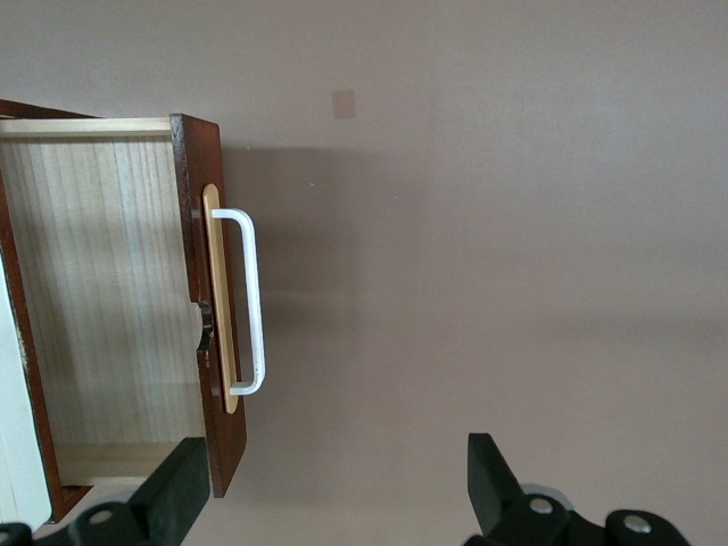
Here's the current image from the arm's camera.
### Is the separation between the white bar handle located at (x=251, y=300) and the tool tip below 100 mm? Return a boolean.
false

